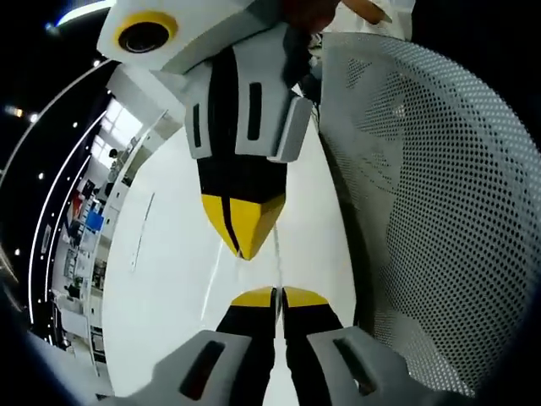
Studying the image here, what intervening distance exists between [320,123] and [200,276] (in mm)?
320

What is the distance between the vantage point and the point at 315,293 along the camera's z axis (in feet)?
0.302

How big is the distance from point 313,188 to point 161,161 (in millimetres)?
772

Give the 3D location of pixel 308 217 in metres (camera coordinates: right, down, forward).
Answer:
(0.041, 0.017, 0.221)

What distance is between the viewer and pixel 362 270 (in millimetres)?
173

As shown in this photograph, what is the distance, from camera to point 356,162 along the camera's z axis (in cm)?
19.0

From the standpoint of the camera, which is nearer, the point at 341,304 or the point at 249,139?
the point at 249,139

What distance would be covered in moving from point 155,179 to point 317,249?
28.43 inches

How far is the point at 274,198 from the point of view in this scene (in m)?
0.092

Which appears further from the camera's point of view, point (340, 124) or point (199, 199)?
point (199, 199)

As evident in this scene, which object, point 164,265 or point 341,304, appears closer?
point 341,304

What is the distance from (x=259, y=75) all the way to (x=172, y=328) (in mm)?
385

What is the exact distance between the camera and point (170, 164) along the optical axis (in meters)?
0.593

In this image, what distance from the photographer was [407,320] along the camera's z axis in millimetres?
97

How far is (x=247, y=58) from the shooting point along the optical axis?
0.203 ft

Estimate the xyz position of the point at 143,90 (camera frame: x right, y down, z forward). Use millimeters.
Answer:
(-3000, -2569, 2604)

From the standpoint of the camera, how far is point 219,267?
0.251 meters
